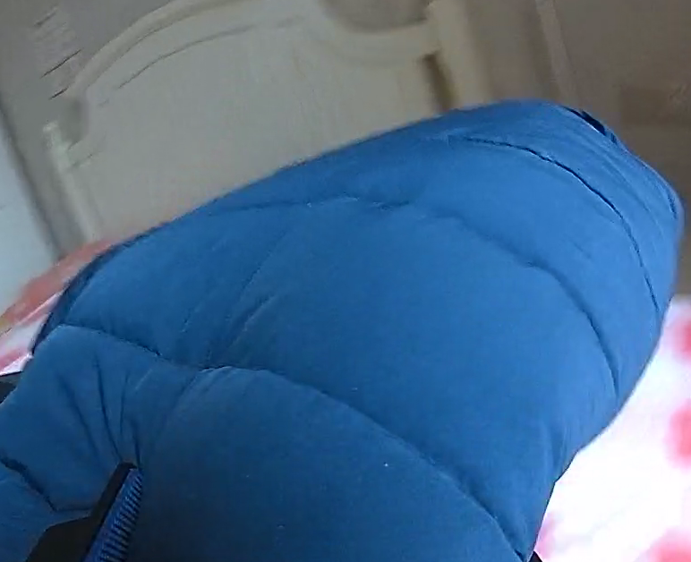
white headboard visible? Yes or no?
Yes.
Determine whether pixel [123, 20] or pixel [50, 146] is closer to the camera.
Pixel [123, 20].
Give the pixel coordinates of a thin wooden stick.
Not in frame.
